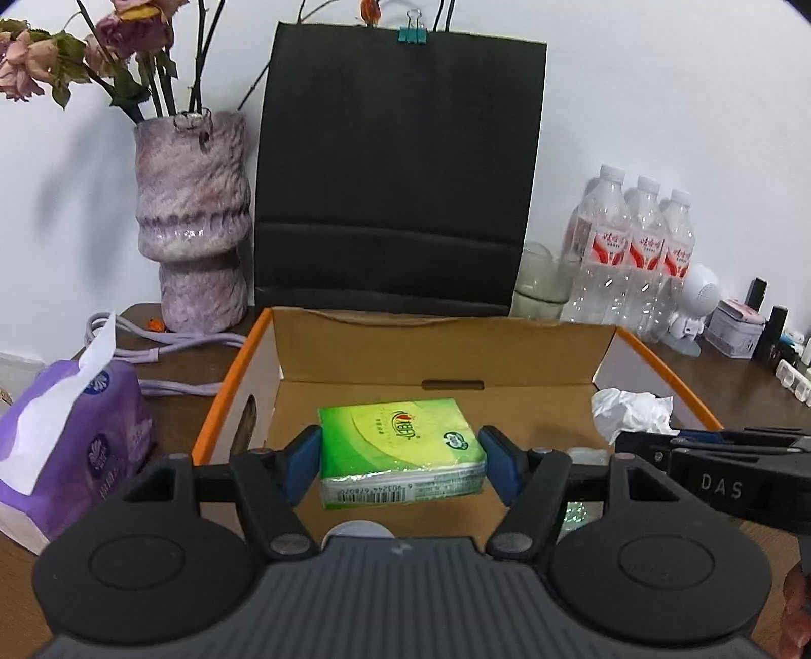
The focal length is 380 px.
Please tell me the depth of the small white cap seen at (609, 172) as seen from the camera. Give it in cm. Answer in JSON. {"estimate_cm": 37.3}
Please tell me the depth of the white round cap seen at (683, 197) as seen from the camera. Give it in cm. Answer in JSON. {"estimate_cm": 38.1}
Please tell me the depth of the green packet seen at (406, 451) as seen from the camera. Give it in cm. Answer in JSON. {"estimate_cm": 13.4}
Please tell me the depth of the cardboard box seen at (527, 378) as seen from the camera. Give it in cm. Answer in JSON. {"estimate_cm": 34.4}
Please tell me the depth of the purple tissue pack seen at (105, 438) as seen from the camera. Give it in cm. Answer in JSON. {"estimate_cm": 17.1}
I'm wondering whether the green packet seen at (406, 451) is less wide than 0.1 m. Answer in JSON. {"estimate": true}
